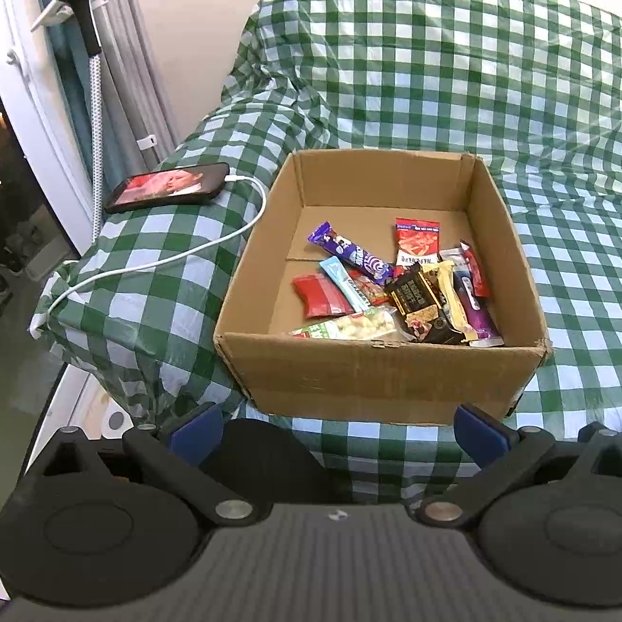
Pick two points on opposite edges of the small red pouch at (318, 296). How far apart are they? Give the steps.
Physical span ≈ 4.8 cm
Endpoints: (303, 303), (339, 289)
Apparent span = √((339 − 303)² + (303 − 289)²) = 39 px
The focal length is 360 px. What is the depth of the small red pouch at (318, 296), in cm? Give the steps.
Depth = focal length × physical span ÷ apparent span = 360 × 4.8 ÷ 39 = 44.3 cm
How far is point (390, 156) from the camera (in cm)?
47.6
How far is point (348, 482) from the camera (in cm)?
39.5
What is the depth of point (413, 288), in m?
0.40
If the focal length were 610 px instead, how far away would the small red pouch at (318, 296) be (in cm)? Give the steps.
Depth = focal length × physical span ÷ apparent span = 610 × 4.8 ÷ 39 = 75.1 cm
